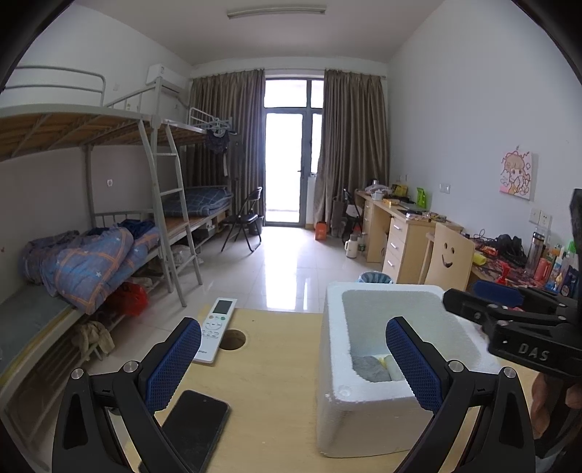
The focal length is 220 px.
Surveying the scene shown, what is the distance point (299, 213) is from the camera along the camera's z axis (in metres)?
3.703

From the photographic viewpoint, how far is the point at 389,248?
183.5 centimetres

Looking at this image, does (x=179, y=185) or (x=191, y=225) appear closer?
(x=179, y=185)

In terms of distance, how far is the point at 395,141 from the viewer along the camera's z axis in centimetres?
279.1

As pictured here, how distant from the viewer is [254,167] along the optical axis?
10.836ft

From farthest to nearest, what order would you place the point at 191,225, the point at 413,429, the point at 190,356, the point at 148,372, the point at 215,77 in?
1. the point at 215,77
2. the point at 191,225
3. the point at 413,429
4. the point at 190,356
5. the point at 148,372

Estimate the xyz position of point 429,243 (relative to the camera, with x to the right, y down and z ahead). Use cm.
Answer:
(80.8, -6.1, 114.7)

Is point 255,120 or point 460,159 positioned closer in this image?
point 460,159

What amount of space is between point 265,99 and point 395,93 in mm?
2085

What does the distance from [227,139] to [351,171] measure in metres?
1.905

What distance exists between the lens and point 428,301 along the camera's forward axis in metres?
0.260

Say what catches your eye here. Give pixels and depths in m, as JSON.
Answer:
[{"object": "remote", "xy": [216, 329], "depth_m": 0.385}, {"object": "desk", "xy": [269, 378], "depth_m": 0.312}, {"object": "phone", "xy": [193, 424], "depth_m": 0.207}]

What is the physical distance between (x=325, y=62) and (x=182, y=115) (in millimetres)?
2533

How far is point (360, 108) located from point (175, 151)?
281.7 cm

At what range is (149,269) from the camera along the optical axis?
6.279ft

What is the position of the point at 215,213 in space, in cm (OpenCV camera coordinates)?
(-103.9, -54.8, 287.6)

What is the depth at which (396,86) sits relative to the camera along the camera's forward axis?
238.1cm

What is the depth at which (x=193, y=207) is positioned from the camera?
2.698 m
